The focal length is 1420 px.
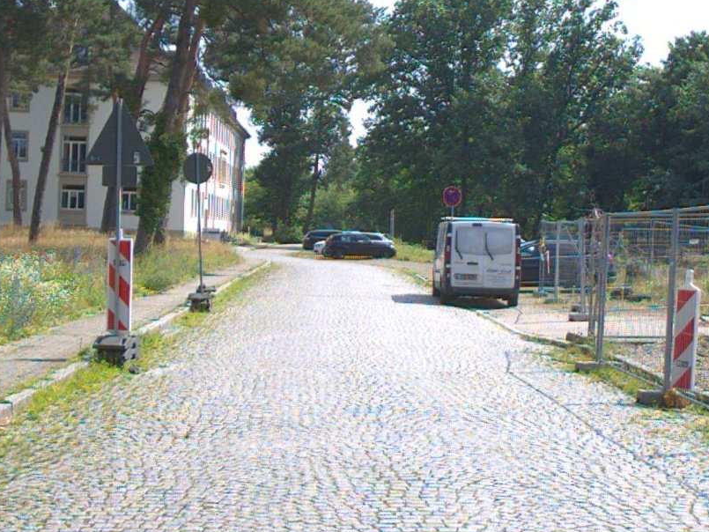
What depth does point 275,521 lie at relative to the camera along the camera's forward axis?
7543mm

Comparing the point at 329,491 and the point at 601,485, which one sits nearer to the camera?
the point at 329,491

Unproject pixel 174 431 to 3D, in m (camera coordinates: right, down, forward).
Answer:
(-1.40, 1.23, 11.18)

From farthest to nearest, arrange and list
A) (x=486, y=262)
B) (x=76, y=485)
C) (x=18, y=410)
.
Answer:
(x=486, y=262), (x=18, y=410), (x=76, y=485)

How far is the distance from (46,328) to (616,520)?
43.8 ft

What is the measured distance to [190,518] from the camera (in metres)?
7.55

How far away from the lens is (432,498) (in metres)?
8.23

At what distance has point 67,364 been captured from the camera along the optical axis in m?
15.5

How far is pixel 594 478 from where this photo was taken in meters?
9.34

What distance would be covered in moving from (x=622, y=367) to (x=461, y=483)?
379 inches

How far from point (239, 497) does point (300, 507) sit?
444 mm

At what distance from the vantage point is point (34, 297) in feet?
61.5

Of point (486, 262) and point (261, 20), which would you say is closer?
point (486, 262)

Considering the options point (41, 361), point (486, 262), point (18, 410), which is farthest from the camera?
point (486, 262)

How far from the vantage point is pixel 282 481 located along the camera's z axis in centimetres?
879

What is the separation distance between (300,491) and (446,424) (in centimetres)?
337

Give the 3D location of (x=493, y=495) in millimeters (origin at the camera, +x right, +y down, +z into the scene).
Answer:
(830, 1307, 8541)

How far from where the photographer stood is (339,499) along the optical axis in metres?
8.14

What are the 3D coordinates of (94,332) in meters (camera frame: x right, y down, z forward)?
(-3.59, 0.87, 19.62)

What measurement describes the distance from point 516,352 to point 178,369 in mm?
5892

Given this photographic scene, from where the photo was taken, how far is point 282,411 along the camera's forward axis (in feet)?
40.1

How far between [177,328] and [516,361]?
21.4ft

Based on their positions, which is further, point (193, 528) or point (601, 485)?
point (601, 485)
